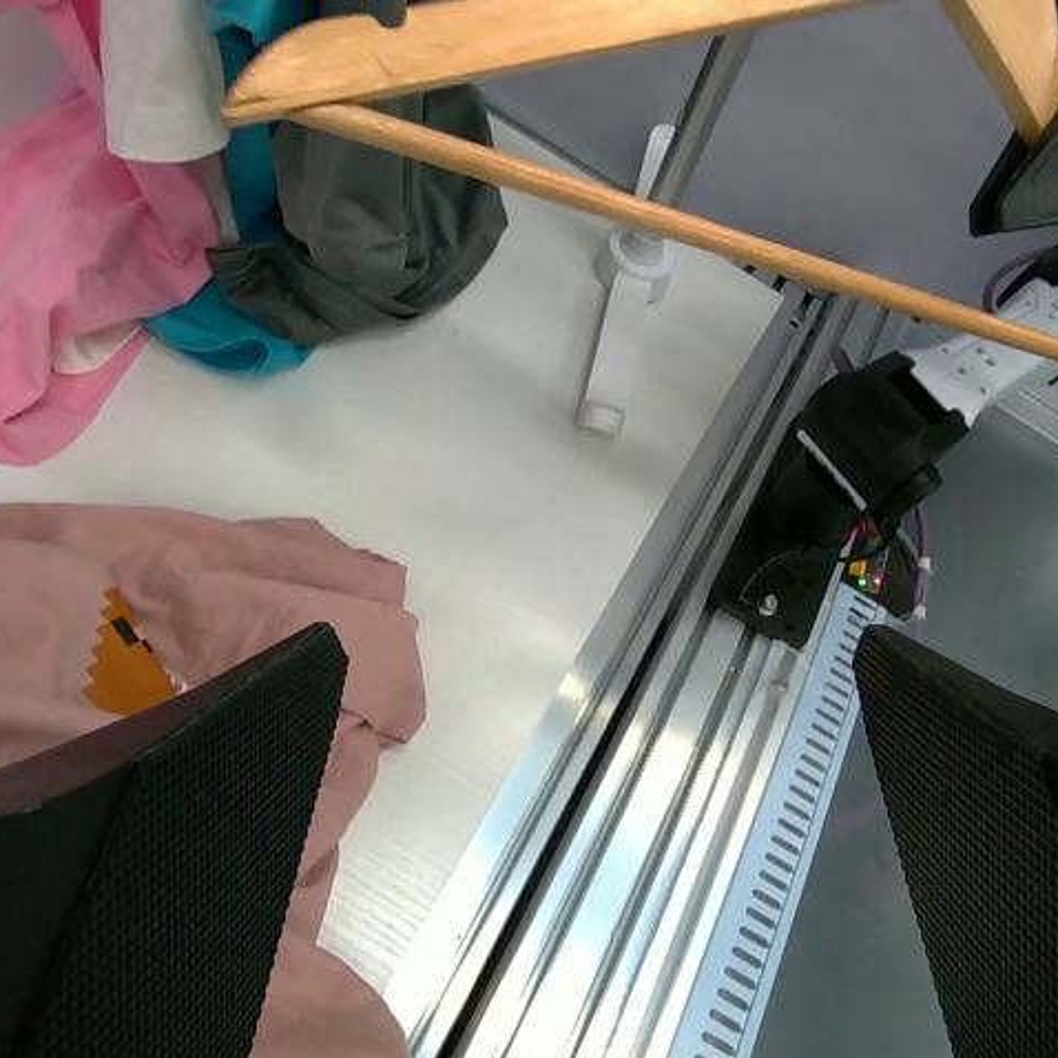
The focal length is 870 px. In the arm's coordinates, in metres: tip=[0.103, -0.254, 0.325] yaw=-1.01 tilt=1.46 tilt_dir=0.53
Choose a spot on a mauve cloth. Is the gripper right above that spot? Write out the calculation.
Mauve cloth: pixel (5, 585)
Going straight down, the gripper lands at: (382, 938)
Gap right in the image ≈ -0.187 m
Gap up in the image ≈ 0.119 m
Image right, in the arm's axes = (cos(yaw), sin(yaw)) = (cos(-1.01), sin(-1.01)) = (0.532, -0.847)
Image up, in the arm's axes = (-sin(yaw), cos(yaw)) = (0.847, 0.532)
Move = gap right × image right + gap up × image up = -0.187 × (0.532, -0.847) + 0.119 × (0.847, 0.532) = (0.001, 0.222) m
New position = tip + move = (0.103, -0.254) + (0.001, 0.222) = (0.104, -0.032) m
Distance to move = √(0.001² + 0.222²) = 0.222 m
Lined up (within 0.02 m)? 0.222 ≥ 0.02, so no
